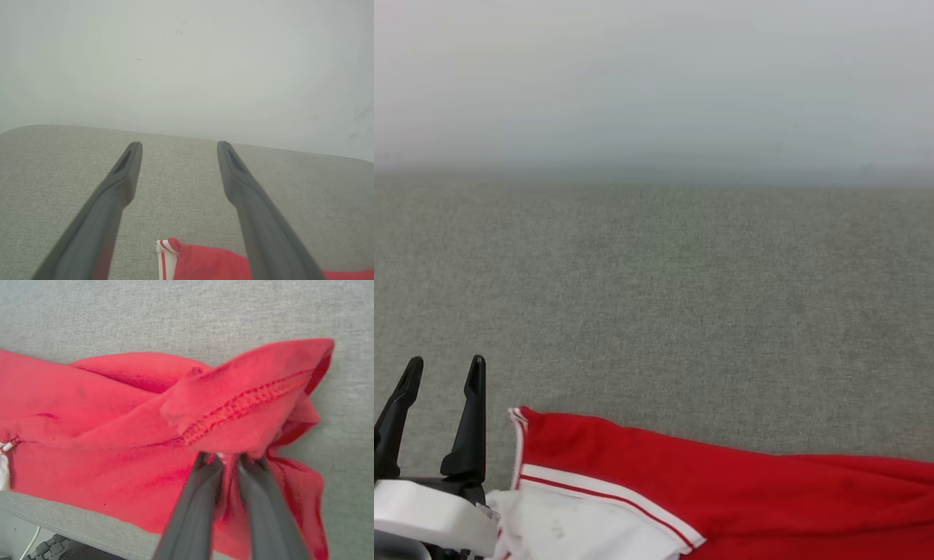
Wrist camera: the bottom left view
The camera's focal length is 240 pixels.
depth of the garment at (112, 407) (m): 0.19
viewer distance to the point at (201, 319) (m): 0.17
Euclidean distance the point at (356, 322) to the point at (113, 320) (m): 0.19
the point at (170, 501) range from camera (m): 0.17
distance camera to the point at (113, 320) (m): 0.22
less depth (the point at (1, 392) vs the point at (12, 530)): point at (1, 392)
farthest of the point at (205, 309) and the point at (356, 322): point at (205, 309)
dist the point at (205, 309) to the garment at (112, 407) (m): 0.10
